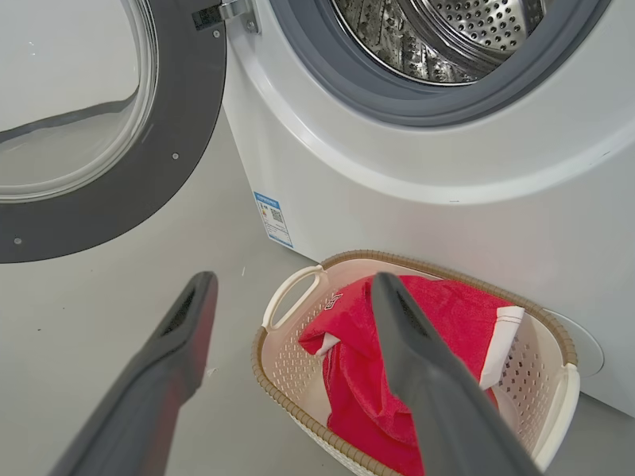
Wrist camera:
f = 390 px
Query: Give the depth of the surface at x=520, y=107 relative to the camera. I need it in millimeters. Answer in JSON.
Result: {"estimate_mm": 348}
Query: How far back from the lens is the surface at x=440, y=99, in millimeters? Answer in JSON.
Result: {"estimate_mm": 390}
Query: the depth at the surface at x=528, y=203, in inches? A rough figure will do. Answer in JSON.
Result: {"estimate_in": 15}
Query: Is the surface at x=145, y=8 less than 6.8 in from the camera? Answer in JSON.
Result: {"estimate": false}
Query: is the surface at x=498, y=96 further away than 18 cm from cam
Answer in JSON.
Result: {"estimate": true}
